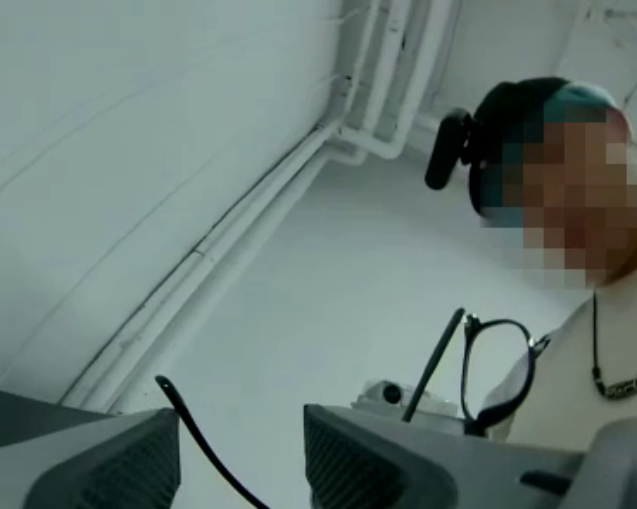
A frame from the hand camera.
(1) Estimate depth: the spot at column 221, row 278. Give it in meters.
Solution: roughly 0.961 meters
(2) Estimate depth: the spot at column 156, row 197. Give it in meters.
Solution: roughly 0.558 meters
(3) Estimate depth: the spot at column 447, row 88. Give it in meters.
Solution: roughly 1.772 meters
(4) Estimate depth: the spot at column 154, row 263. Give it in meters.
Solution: roughly 0.642 meters
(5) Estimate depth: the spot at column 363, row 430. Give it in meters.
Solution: roughly 0.065 meters
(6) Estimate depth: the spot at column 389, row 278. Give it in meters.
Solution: roughly 1.280 meters
